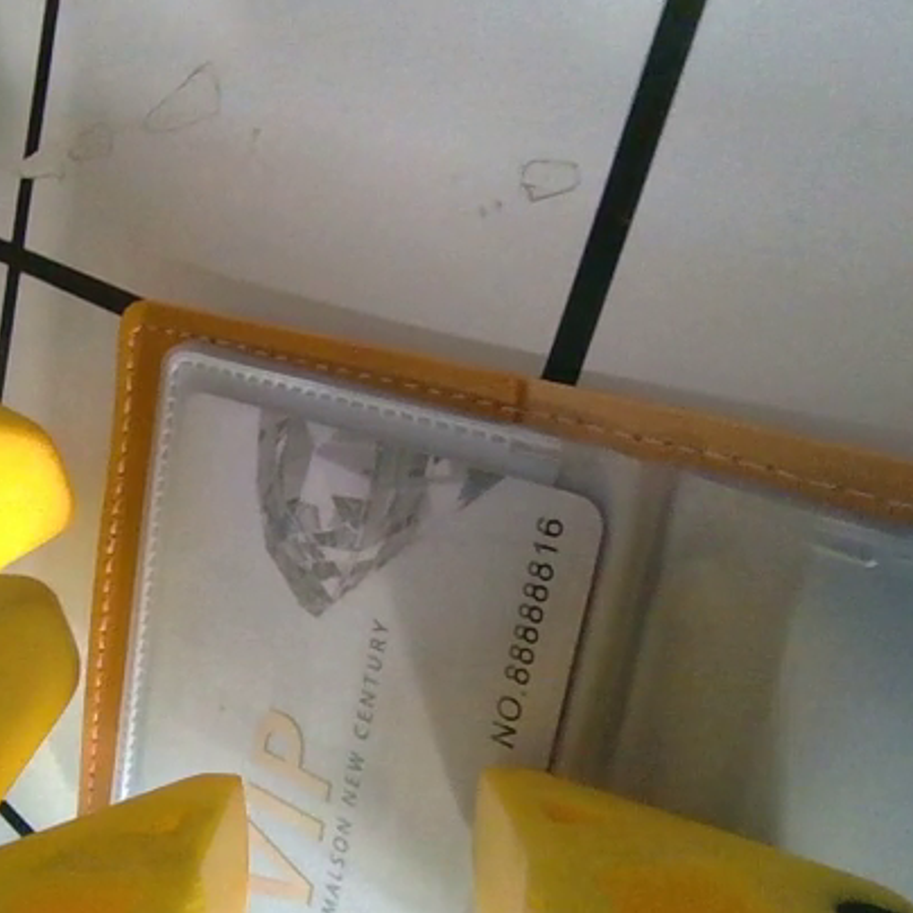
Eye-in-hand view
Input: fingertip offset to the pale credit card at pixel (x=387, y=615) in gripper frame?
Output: 0.1 in to the right, 0.6 in up, 0.6 in forward
